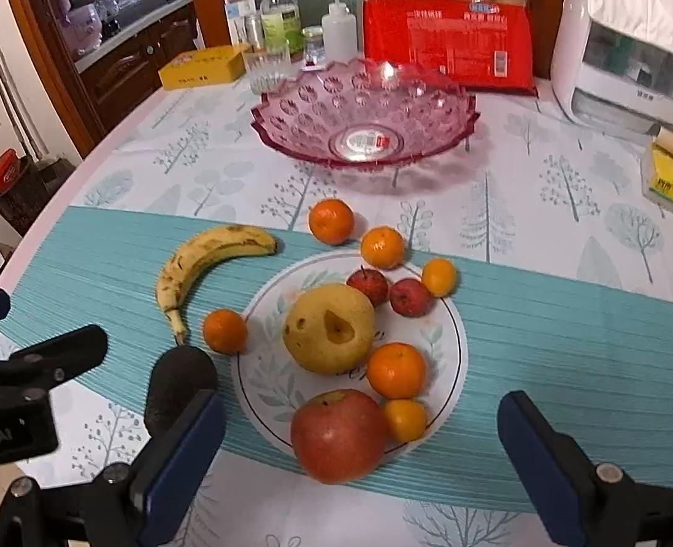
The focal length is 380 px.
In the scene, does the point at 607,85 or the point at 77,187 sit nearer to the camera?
the point at 607,85

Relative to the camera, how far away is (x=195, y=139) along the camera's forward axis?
1.755 feet

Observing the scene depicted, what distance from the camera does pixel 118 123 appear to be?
132.7 cm

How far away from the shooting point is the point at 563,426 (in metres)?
0.249

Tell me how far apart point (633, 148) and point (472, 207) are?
371 millimetres

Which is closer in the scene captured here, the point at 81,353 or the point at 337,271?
the point at 81,353

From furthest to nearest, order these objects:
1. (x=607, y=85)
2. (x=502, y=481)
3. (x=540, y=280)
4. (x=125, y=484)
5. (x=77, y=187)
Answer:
(x=77, y=187) > (x=607, y=85) > (x=540, y=280) > (x=502, y=481) > (x=125, y=484)

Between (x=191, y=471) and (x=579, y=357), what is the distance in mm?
326

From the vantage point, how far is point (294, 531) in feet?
0.752

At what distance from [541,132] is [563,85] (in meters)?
0.113

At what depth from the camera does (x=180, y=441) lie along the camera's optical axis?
87 mm

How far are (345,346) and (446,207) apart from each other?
215mm

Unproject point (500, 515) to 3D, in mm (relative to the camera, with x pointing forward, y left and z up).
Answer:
(218, -121, -181)

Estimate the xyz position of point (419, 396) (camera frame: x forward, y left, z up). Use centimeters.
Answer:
(28.3, -6.6, -9.9)

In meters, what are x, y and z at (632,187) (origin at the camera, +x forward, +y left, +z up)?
(0.402, -0.418, 0.130)

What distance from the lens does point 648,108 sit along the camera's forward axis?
38.8 centimetres

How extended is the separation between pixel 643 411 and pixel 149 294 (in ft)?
1.672

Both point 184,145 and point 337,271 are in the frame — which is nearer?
point 337,271

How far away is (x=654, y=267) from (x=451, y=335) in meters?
0.281

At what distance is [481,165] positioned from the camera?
0.438m

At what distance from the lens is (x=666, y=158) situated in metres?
0.359

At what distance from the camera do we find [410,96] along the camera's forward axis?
1.610 ft

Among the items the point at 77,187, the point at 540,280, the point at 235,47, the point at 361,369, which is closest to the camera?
the point at 361,369
